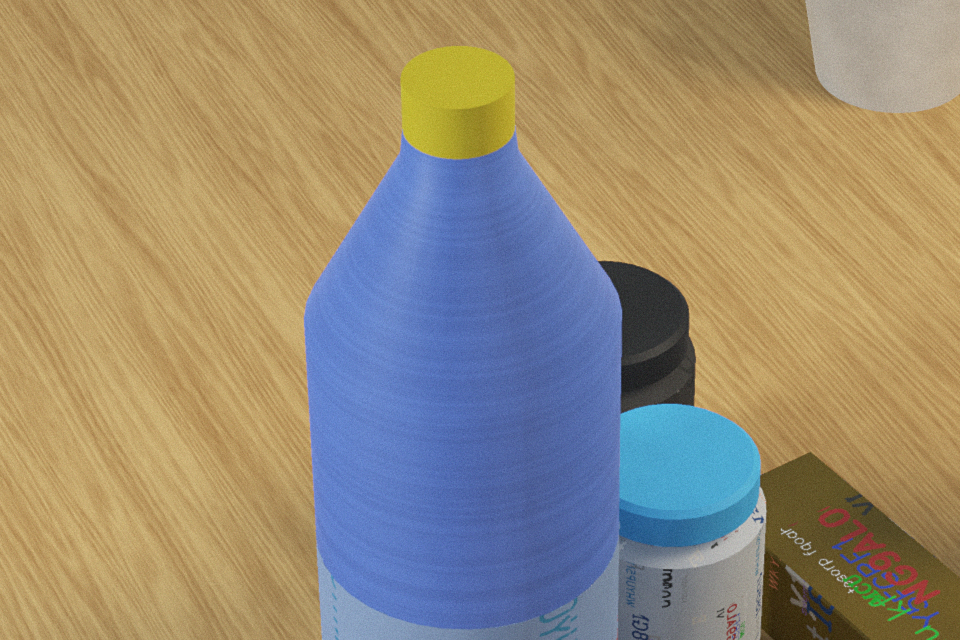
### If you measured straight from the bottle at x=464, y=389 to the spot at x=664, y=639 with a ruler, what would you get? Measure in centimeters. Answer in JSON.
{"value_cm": 18.8}

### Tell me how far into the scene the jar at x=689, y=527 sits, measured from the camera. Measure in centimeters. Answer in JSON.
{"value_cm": 104.1}

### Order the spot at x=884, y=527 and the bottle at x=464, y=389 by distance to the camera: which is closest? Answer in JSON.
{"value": "bottle at x=464, y=389"}

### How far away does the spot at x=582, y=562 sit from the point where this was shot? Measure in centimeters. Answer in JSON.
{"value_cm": 96.0}

